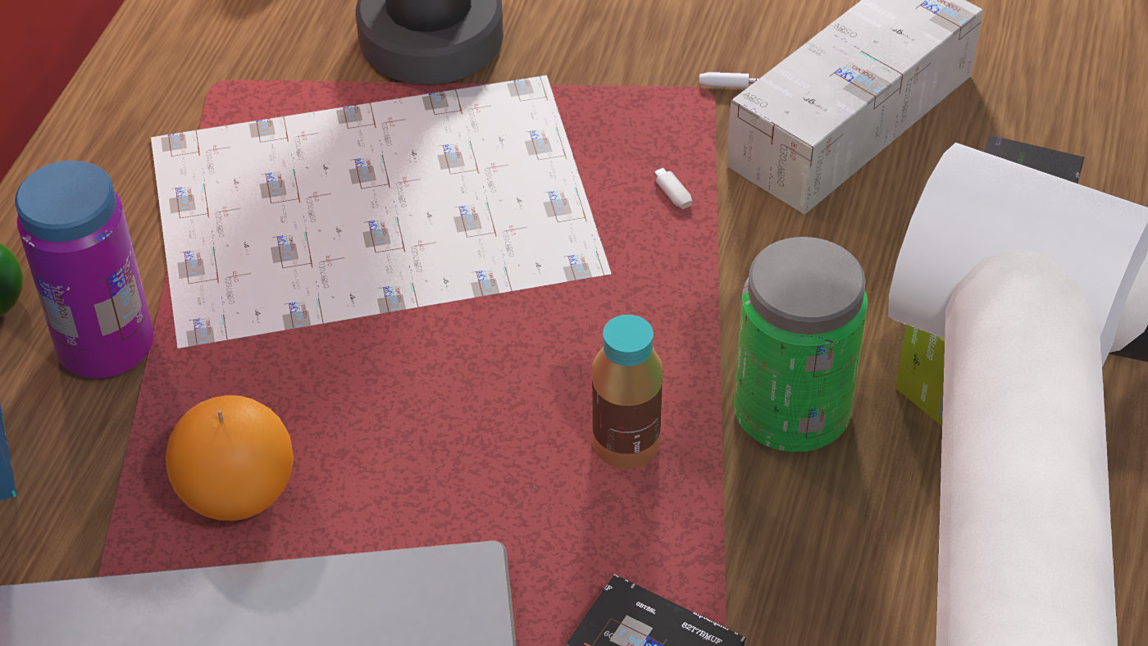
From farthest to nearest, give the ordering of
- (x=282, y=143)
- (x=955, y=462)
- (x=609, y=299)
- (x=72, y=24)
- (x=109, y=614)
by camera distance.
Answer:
1. (x=72, y=24)
2. (x=282, y=143)
3. (x=609, y=299)
4. (x=109, y=614)
5. (x=955, y=462)

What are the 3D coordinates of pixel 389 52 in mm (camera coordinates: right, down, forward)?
(-136, -201, 1499)

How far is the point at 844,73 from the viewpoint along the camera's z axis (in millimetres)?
1429

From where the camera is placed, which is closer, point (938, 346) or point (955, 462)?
point (955, 462)

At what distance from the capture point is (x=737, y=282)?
4.546ft

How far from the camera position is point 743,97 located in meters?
1.414

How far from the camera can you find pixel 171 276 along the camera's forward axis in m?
1.390

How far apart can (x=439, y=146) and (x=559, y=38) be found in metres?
0.150

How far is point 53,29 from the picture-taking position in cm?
183.7

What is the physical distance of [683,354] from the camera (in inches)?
52.75

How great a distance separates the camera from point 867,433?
1297 mm

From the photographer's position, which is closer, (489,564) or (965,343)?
(965,343)

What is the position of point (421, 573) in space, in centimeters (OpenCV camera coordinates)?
(-9.1, 15.0, 121.1)

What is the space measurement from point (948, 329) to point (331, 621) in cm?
44.5

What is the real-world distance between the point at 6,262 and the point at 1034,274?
727mm

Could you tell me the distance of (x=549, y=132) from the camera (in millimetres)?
1483

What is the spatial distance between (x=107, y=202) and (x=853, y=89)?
1.714 feet
